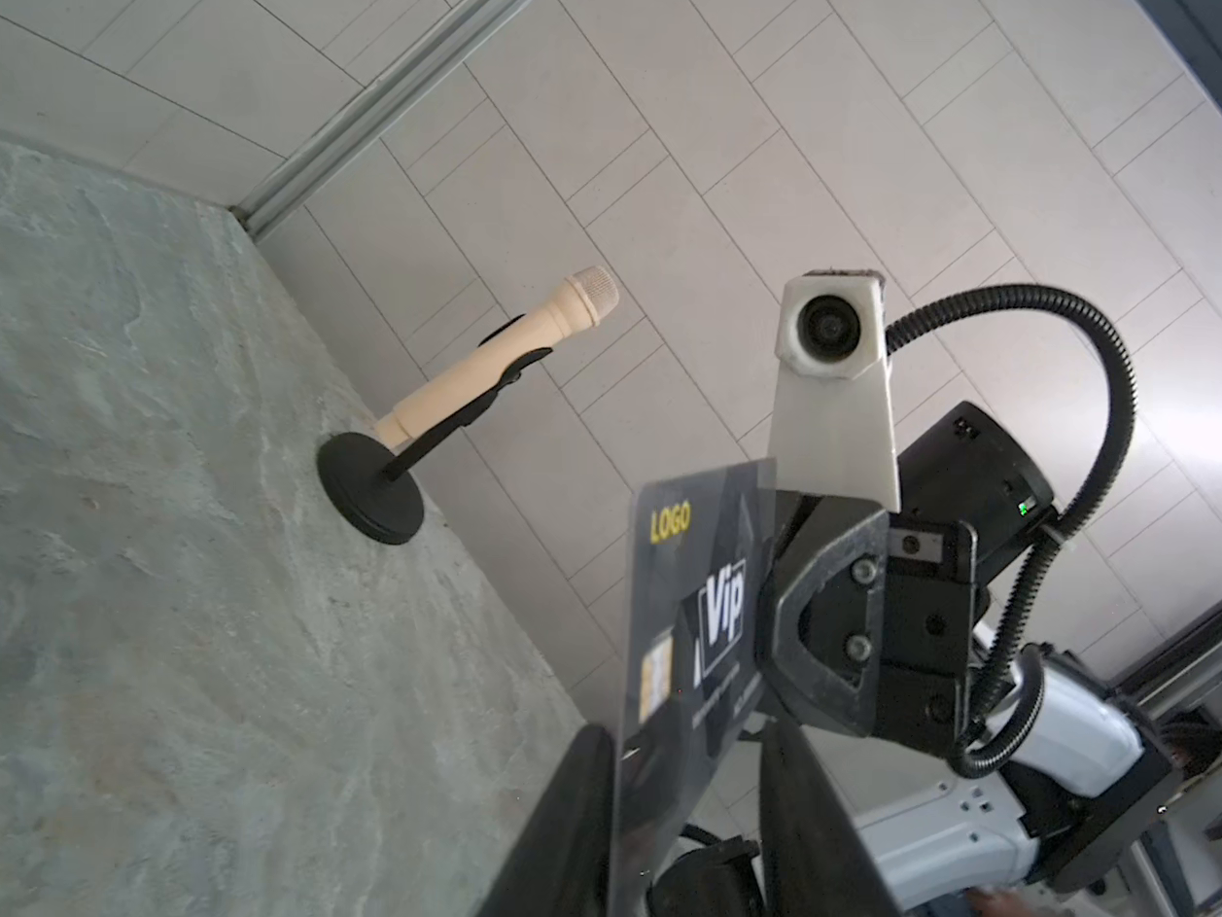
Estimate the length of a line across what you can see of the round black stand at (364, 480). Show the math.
Real size ≈ 11.3 cm
Edges: (330, 437), (411, 538)
Size in pixels = √((411 - 330)² + (538 - 437)²) = 129 px
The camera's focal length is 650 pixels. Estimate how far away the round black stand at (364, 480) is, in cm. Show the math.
Distance from the camera = focal length × real size / size in pixels = 650 × 11.3 / 129 = 56.9 cm
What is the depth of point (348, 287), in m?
0.79
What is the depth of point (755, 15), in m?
0.76
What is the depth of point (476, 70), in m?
0.78
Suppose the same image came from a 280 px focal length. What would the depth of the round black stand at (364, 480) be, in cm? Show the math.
Distance from the camera = focal length × real size / size in pixels = 280 × 11.3 / 129 = 24.5 cm
